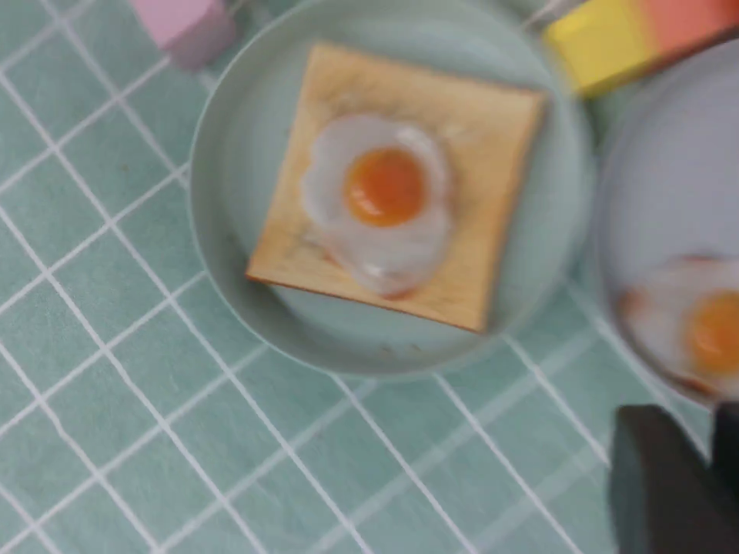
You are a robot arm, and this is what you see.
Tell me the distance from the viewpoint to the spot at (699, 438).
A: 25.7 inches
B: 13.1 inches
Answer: B: 13.1 inches
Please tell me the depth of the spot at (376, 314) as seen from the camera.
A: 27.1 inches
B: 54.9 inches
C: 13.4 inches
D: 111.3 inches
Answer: C: 13.4 inches
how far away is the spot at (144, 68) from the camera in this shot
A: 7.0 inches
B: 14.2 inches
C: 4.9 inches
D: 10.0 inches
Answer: B: 14.2 inches
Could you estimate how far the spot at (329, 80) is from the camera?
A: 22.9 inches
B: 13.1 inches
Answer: B: 13.1 inches
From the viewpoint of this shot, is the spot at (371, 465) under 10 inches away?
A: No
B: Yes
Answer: A: No
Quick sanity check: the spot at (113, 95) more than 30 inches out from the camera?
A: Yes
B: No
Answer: B: No
